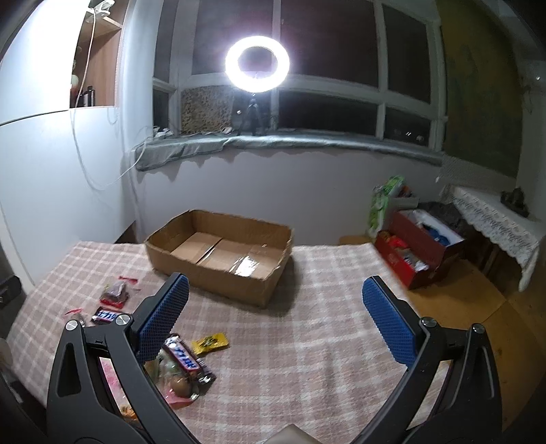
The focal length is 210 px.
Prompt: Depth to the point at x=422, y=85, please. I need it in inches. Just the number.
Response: 51.7

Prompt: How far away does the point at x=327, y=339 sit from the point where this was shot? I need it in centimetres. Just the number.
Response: 25.1

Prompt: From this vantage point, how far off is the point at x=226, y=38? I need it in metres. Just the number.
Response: 1.113

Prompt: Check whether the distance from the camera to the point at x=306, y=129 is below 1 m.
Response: no

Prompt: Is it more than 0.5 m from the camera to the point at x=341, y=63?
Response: yes

